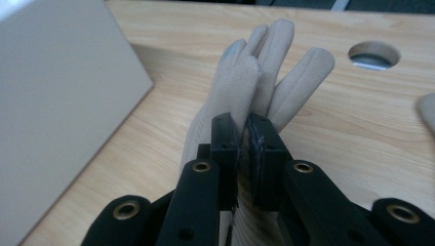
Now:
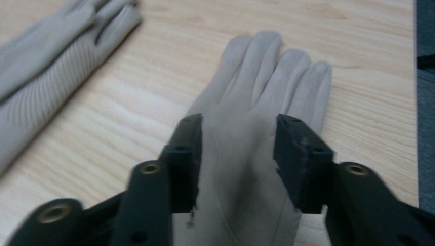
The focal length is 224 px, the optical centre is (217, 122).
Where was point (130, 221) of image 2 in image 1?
on the gripper
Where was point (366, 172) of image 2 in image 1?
on the gripper
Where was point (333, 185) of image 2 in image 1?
on the gripper
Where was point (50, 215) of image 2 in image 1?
on the gripper
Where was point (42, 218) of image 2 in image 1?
on the gripper
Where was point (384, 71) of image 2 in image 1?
out of view
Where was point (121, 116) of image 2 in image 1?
out of view
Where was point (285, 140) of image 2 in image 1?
on the gripper
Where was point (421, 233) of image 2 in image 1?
on the gripper
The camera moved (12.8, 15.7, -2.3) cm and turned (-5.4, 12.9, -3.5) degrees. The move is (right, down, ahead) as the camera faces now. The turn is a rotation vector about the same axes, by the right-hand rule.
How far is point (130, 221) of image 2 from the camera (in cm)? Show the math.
In image 1: it moves with the camera, so can't triangulate
Estimated depth ≈ 4.8 cm
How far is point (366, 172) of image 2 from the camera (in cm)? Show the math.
In image 1: it moves with the camera, so can't triangulate
Estimated depth ≈ 6.6 cm
